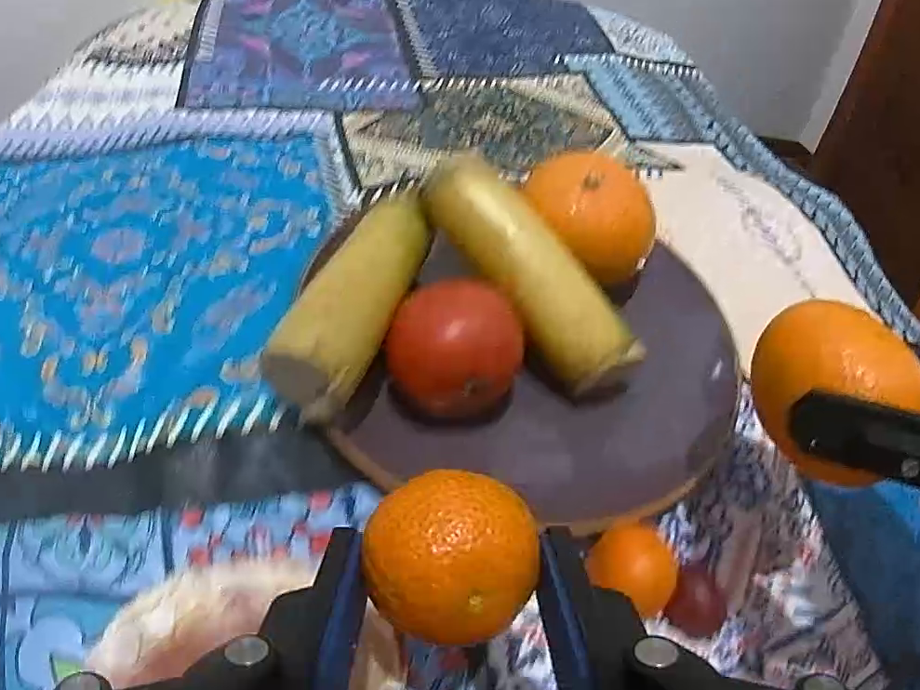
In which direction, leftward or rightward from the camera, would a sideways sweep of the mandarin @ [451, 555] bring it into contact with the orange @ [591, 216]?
rightward

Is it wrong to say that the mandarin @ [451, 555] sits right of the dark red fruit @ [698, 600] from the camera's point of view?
yes

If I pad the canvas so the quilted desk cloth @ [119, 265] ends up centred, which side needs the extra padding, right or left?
left

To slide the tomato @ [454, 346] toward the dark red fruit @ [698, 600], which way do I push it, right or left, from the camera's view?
right

